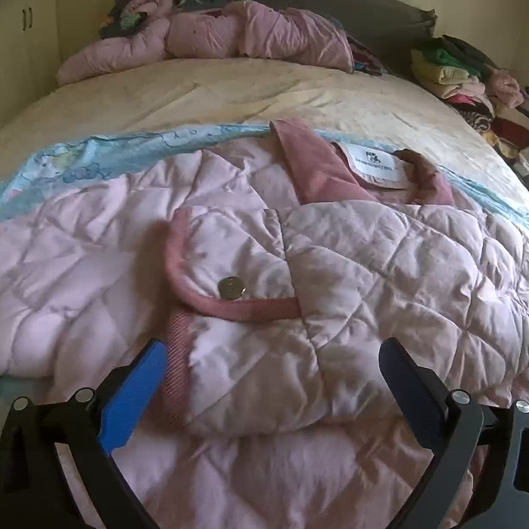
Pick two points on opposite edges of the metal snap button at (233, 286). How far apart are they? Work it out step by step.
Actual span ≈ 1.5 cm
Endpoints: (218, 292), (243, 284)
Span in pixels = √((243 - 218)² + (292 - 284)²) = 26 px
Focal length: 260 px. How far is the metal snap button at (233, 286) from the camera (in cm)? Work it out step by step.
Depth = focal length × actual span / span in pixels = 260 × 1.5 / 26 = 15.0 cm
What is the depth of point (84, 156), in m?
0.29
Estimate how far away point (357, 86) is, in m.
0.67
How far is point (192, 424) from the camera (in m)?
0.10
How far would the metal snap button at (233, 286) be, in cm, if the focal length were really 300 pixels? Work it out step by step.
Depth = focal length × actual span / span in pixels = 300 × 1.5 / 26 = 17.3 cm
